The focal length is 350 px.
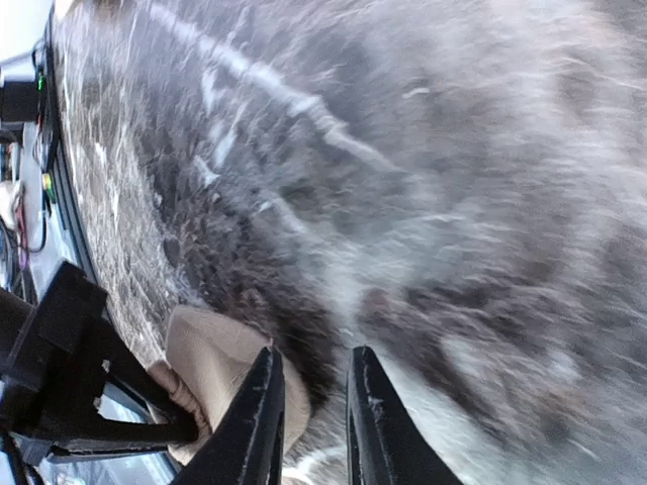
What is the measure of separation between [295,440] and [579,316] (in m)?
0.115

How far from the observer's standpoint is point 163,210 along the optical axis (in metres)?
0.165

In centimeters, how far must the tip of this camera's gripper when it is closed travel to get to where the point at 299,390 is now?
4.9

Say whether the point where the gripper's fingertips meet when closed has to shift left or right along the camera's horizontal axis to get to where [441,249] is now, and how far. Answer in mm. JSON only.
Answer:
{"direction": "right", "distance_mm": 32}

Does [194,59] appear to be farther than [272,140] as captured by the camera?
Yes

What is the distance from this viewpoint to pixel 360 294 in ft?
0.335

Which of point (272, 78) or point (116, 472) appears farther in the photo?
point (116, 472)

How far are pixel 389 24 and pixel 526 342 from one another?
92 mm

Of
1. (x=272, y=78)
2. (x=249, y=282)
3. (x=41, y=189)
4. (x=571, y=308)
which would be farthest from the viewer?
(x=41, y=189)

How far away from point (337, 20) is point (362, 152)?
4.3cm

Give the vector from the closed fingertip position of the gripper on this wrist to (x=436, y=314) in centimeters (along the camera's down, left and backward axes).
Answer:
(-1.1, -3.2, -0.8)

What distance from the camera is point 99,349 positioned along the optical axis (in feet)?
0.440

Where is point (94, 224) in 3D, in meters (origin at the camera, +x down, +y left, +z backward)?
(-0.015, 0.176, -0.240)

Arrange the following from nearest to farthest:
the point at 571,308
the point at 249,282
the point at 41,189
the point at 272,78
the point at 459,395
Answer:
1. the point at 571,308
2. the point at 459,395
3. the point at 272,78
4. the point at 249,282
5. the point at 41,189

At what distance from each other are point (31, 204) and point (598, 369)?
0.710 m

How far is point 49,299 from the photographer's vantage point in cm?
10.3

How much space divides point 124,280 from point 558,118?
24.5cm

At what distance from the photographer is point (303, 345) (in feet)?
0.391

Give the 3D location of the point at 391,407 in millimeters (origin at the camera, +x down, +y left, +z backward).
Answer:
(29, -14, -55)

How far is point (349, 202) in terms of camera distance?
0.100 m

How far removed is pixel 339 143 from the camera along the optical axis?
9.8 cm

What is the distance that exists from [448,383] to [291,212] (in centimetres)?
7.2

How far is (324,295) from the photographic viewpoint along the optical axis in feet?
0.362

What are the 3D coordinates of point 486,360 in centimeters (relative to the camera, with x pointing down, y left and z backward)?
(3.1, -4.6, -8.1)

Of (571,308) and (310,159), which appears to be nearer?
(571,308)

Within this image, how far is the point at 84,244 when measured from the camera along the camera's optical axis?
26.8 cm

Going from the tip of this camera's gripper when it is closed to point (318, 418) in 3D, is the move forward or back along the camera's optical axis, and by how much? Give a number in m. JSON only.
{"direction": "forward", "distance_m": 0.041}
